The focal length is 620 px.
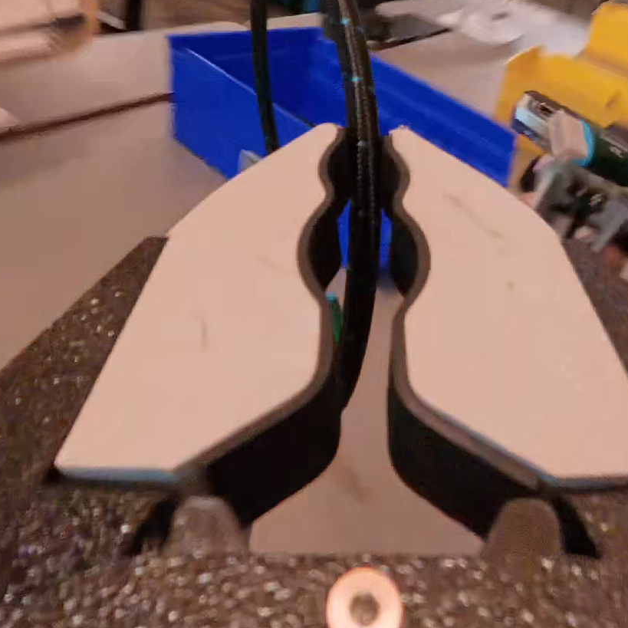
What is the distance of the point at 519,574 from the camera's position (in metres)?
0.056

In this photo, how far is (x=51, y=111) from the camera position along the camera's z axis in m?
0.599

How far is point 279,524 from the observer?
347mm

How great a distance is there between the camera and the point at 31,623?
0.185 feet

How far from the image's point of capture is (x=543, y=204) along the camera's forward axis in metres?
0.365

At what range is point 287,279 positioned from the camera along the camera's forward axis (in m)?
0.088

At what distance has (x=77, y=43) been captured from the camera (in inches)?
20.45

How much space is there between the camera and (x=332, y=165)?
10.9 centimetres
